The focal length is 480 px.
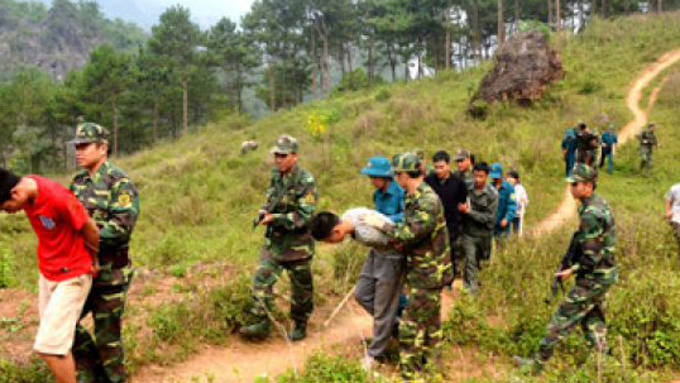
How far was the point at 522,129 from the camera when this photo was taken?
16.1 metres

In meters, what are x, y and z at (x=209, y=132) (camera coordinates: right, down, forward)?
(-7.77, -3.51, 28.63)

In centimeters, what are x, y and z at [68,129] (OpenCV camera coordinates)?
(-2156, -491, 3834)

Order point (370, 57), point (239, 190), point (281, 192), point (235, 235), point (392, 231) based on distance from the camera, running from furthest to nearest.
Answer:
point (370, 57), point (239, 190), point (235, 235), point (281, 192), point (392, 231)

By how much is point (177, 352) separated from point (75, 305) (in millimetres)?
1481

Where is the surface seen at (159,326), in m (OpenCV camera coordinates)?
(-1.80, 1.35, 4.79)

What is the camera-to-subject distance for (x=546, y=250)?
7073 millimetres

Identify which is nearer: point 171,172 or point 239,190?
point 239,190

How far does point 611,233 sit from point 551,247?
301 cm

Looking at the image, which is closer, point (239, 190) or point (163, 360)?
point (163, 360)

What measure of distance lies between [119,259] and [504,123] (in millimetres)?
15528

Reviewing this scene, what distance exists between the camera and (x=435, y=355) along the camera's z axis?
4336mm

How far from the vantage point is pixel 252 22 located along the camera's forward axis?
38835 millimetres

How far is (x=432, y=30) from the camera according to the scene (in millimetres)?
38052

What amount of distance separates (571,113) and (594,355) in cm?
1519

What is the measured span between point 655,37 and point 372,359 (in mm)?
30536

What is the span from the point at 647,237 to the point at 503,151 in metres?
7.22

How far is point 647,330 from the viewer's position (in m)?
4.84

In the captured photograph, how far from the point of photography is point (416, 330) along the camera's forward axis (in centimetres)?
418

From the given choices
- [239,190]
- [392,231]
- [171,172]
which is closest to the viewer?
[392,231]

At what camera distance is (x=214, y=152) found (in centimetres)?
1954

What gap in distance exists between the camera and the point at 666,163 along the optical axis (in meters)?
13.1

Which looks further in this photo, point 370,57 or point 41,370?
point 370,57
